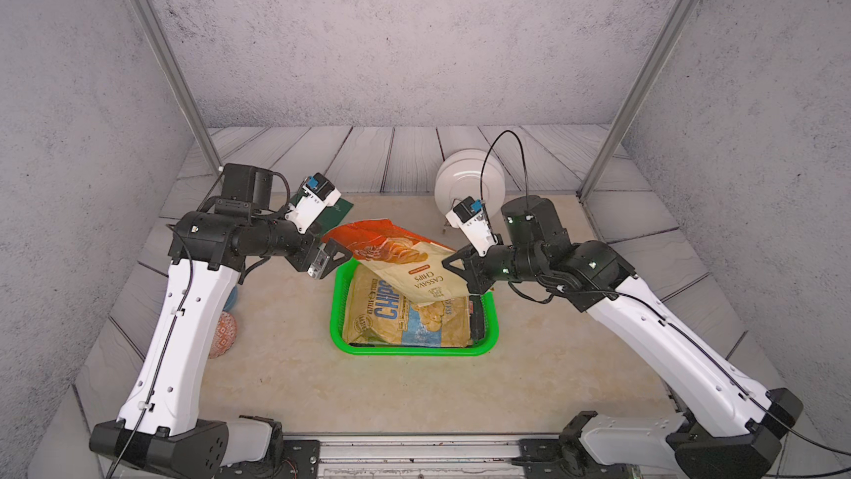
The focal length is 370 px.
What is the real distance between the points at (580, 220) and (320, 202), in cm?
93.0
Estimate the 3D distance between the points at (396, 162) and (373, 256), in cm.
53.3
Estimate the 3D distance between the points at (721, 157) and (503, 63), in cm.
50.3
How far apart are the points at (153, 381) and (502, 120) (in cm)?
99.2
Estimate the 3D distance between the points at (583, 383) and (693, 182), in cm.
51.1
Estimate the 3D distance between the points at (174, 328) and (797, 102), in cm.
98.2
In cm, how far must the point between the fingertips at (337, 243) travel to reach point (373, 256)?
7.7
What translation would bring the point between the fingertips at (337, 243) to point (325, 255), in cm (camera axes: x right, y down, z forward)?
-0.5, 1.3, -10.1
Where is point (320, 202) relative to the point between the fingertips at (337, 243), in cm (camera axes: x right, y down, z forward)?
-1.5, -6.9, -9.3
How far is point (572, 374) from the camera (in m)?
0.86
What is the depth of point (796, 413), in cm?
38.8
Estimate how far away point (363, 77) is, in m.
0.97
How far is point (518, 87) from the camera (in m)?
0.99
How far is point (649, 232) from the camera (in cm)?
97.3
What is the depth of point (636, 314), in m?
0.43
